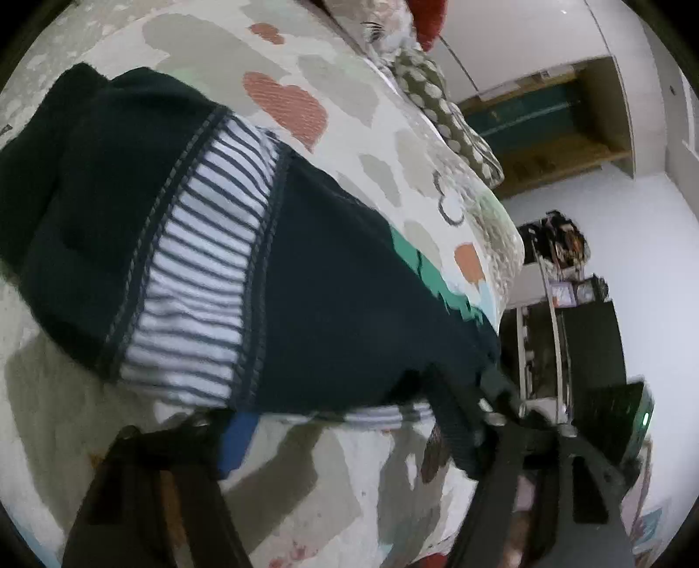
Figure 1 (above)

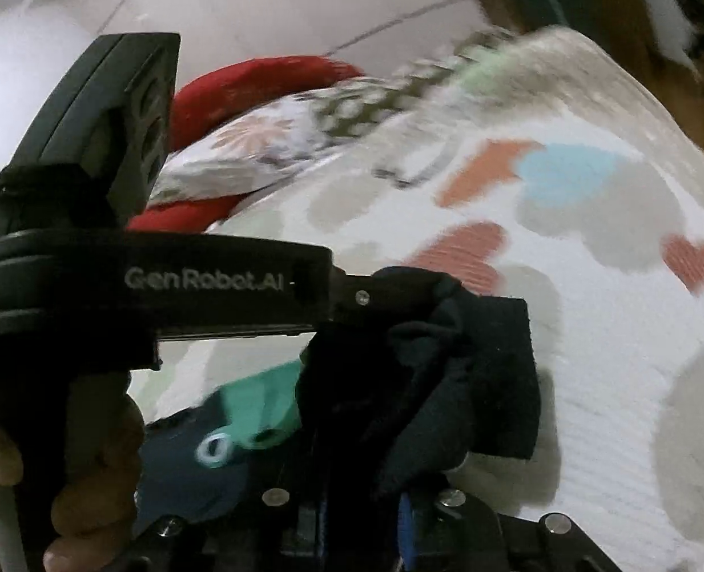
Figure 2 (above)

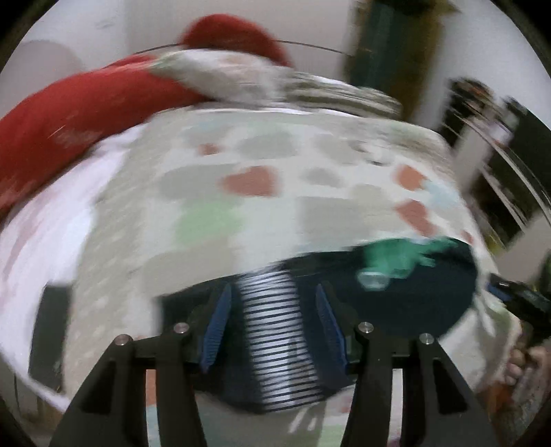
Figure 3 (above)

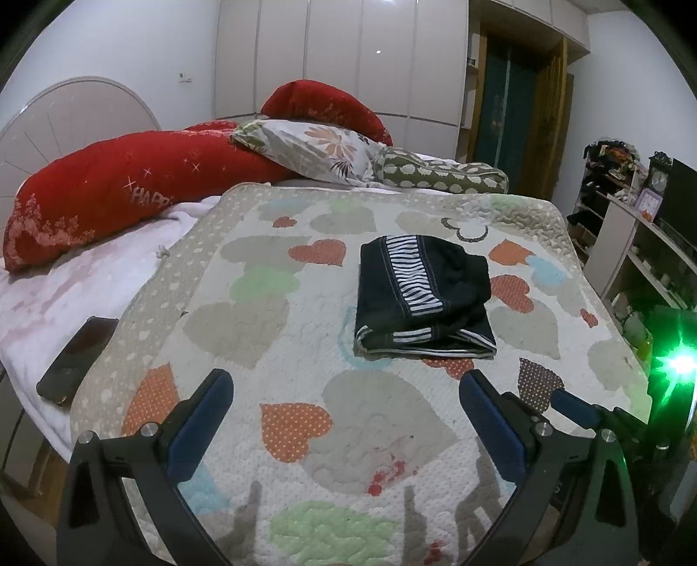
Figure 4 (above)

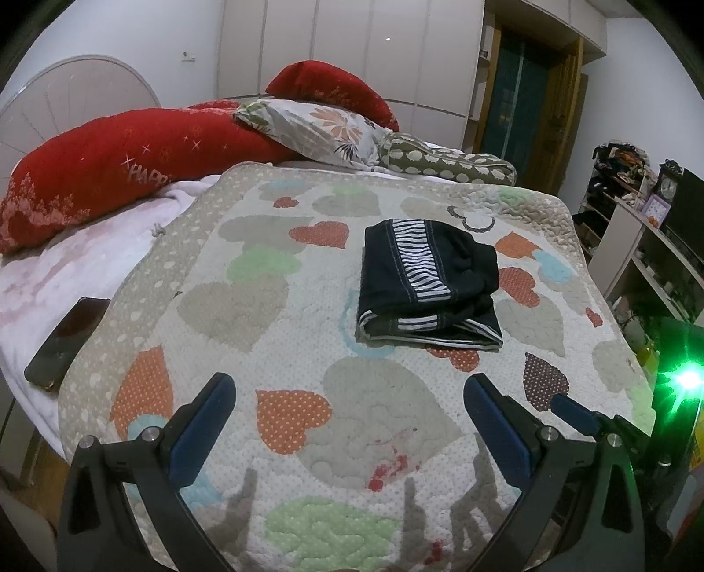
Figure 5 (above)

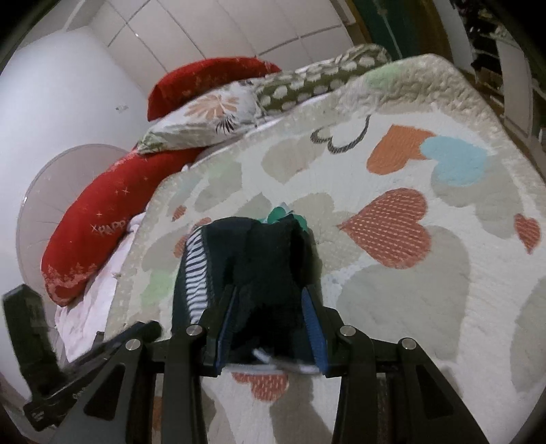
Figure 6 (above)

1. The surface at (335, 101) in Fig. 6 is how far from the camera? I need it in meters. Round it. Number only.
0.37
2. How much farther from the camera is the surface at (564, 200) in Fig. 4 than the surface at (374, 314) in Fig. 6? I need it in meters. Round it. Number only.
1.75
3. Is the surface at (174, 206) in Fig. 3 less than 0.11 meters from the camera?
no
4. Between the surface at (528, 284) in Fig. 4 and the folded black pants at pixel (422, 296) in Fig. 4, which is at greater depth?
surface at (528, 284) in Fig. 4
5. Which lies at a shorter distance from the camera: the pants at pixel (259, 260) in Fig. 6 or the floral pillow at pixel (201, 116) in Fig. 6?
pants
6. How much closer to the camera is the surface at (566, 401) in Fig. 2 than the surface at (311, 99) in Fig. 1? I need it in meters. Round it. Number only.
0.08
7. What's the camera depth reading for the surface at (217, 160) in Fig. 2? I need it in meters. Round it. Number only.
0.67
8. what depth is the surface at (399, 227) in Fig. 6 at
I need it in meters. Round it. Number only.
0.17
